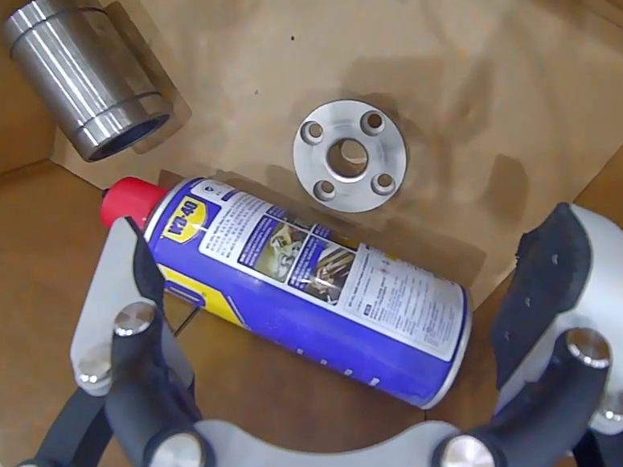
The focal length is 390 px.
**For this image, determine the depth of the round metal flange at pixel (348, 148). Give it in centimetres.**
Roughly 19.8 cm

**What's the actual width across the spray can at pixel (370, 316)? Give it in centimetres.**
Roughly 5.9 cm

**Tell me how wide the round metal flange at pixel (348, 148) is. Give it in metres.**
Roughly 0.056 m

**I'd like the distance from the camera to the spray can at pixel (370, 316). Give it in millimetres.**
Roughly 174 mm

